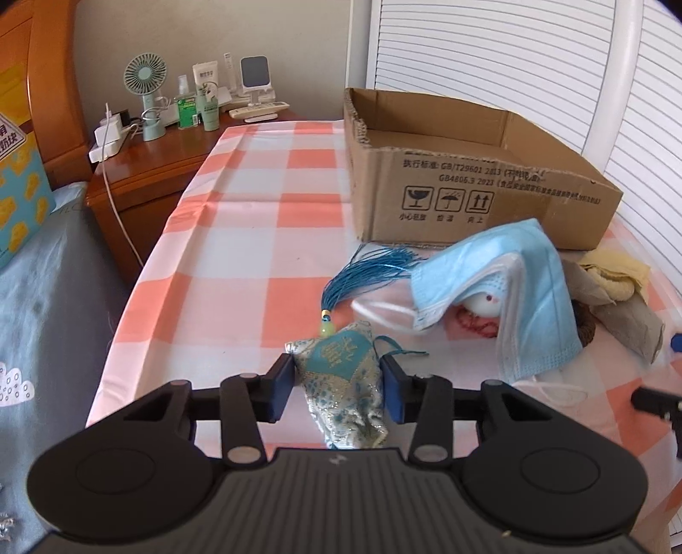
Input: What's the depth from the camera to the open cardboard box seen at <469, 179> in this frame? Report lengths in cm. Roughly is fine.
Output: 19
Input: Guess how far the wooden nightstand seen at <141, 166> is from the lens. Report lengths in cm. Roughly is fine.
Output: 48
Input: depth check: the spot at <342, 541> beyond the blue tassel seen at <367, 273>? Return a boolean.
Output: False
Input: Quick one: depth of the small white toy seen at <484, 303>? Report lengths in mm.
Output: 175
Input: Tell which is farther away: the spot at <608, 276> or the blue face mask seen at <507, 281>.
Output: spot at <608, 276>
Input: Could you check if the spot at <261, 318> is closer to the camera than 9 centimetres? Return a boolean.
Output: False
